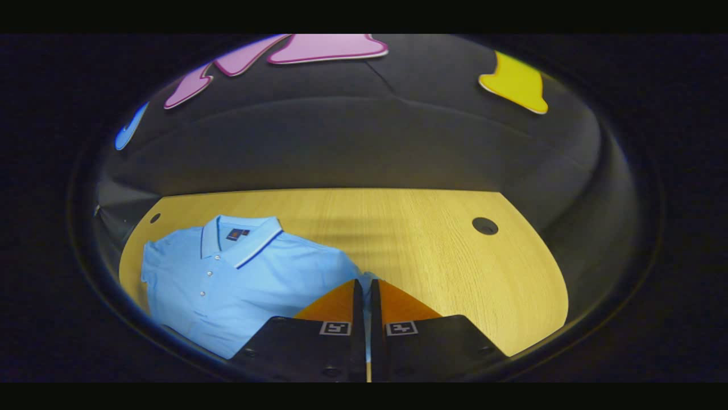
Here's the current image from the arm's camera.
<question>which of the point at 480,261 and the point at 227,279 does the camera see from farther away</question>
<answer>the point at 480,261</answer>
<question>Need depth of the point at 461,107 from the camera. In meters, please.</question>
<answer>0.178m</answer>
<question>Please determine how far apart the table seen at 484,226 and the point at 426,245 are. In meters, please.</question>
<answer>0.159m</answer>
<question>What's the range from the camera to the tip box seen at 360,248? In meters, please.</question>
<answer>not found</answer>
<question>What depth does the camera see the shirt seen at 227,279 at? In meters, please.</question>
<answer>0.172m</answer>
